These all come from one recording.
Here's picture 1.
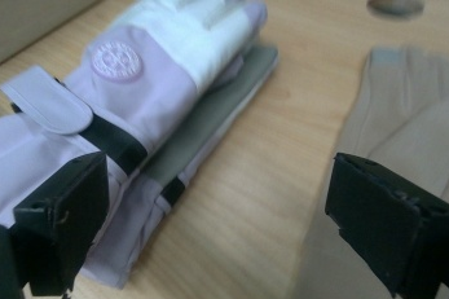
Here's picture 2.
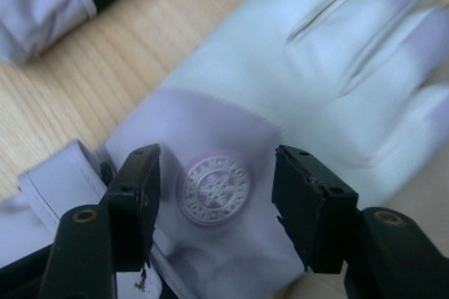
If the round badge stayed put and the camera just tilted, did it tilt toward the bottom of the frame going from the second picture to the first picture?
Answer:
yes
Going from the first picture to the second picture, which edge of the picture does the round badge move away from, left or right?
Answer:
left
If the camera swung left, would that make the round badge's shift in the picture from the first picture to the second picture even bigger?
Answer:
yes
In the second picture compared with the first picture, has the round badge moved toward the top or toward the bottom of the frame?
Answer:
toward the bottom
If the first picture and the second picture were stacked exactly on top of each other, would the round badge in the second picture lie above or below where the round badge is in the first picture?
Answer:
below
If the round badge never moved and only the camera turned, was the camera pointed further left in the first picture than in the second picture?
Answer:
no
